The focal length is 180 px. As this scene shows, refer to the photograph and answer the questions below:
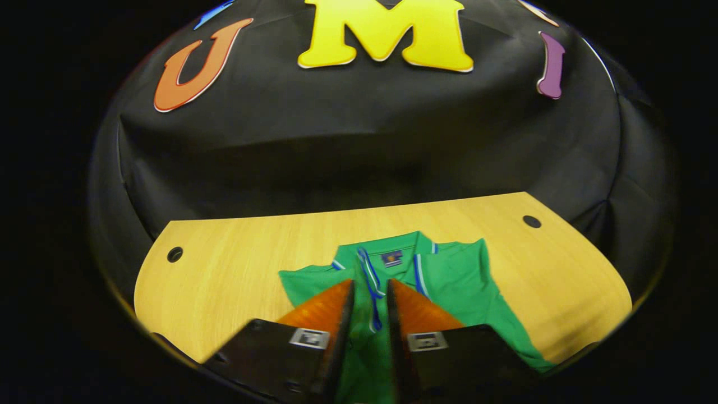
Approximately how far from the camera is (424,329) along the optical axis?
0.226ft

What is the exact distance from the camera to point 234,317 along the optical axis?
0.15 meters

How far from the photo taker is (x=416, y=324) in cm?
7.6
